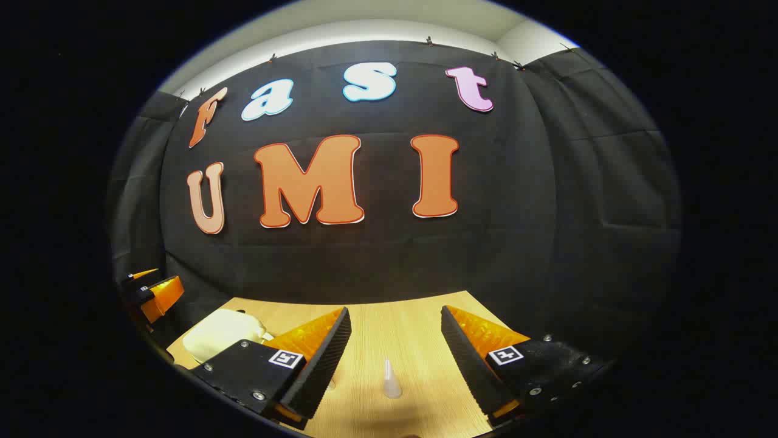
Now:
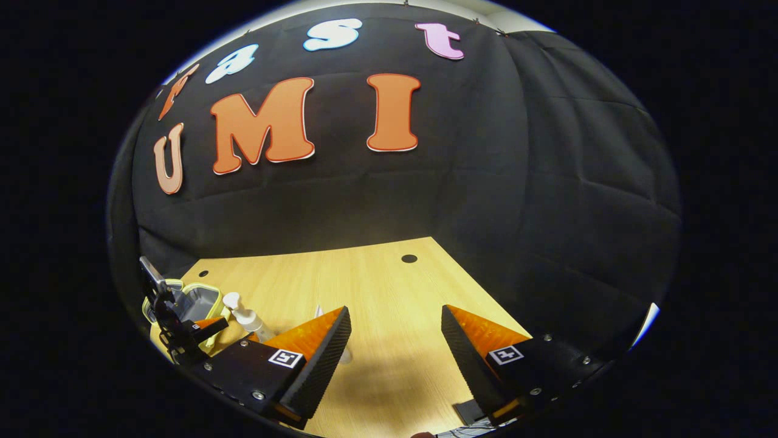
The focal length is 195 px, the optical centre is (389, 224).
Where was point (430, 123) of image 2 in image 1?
[468, 185]
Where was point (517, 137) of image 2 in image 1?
[545, 192]
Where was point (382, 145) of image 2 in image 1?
[426, 211]
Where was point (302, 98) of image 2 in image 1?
[351, 160]
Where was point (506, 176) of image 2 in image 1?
[536, 231]
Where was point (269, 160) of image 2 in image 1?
[319, 221]
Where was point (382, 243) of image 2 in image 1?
[423, 297]
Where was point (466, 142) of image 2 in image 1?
[499, 200]
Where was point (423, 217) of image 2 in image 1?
[461, 274]
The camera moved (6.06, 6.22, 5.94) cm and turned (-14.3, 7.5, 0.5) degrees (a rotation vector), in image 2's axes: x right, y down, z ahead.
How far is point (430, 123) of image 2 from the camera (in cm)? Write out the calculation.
Match in image 1: (468, 185)
Lens distortion: too large to triangulate
Depth ~ 56.7 cm
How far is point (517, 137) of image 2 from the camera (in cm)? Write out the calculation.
Match in image 1: (545, 192)
Lens distortion: too large to triangulate
Depth ~ 52.2 cm
